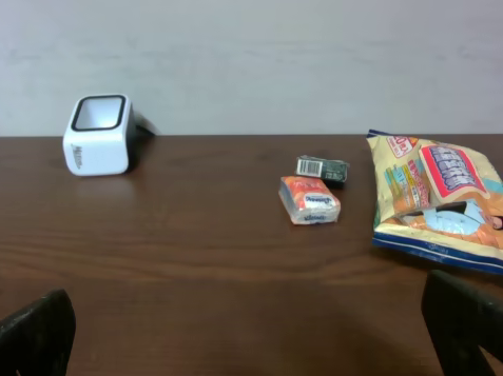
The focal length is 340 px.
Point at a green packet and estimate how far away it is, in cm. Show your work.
Location: (327, 169)
Edges: (296, 165), (346, 172)
Apparent size = √((346 − 296)² + (172 − 165)²) = 50 px
True size ≈ 6.5 cm
Distance from the camera = focal length × true size ÷ apparent size = 340 × 6.5 ÷ 50 = 44.2 cm
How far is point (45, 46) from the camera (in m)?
0.56
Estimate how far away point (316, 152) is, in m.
0.55
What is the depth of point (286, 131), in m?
0.62
